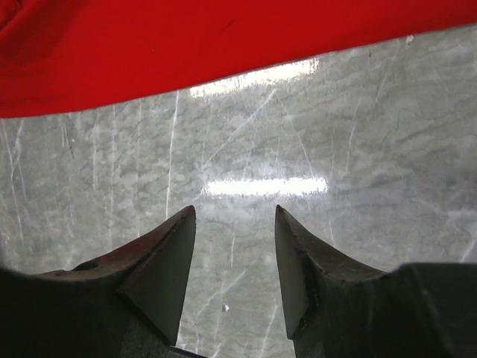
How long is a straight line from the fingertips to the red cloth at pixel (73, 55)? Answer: Close to 9.8 in.
